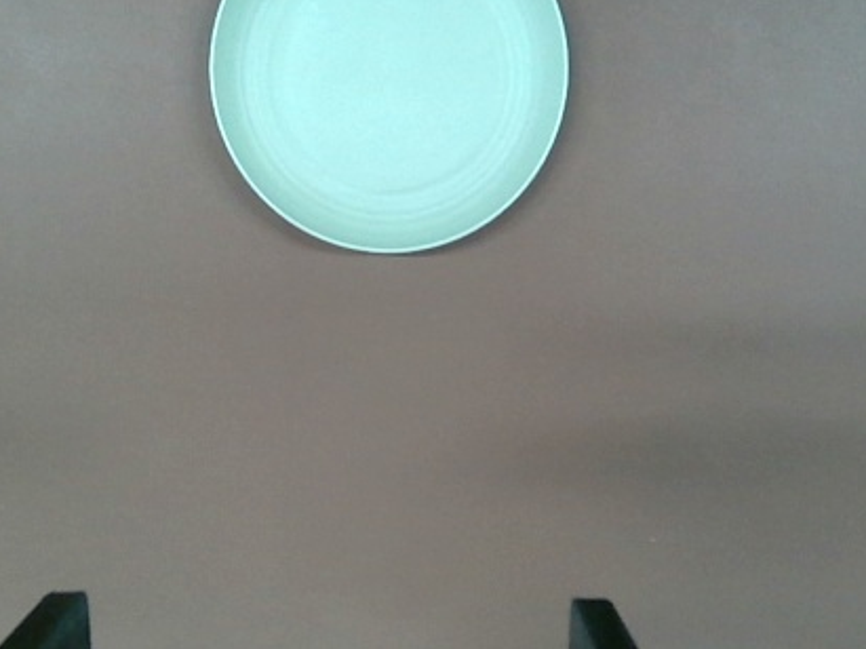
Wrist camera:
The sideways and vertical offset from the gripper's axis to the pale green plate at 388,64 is 1.3 cm to the right and 18.2 cm up.
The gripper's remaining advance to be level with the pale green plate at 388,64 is 39.0 cm.
